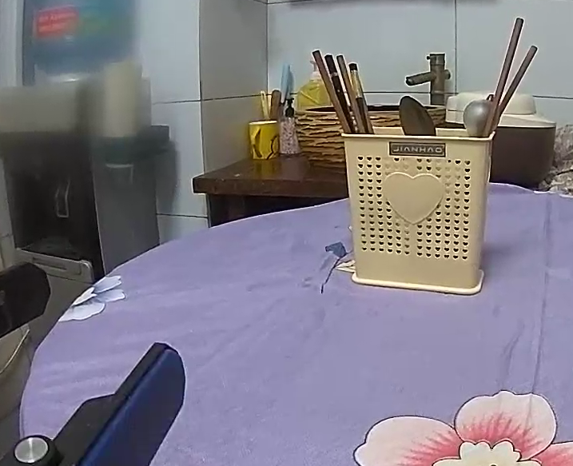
### Which is the far one, the surface at [298, 85] or the surface at [562, 374]?
surface at [298, 85]

### Which is the far one, the surface at [244, 89] or the surface at [515, 371]?
surface at [244, 89]

### Which is the far one, the surface at [231, 49] or the surface at [77, 310]?
surface at [231, 49]

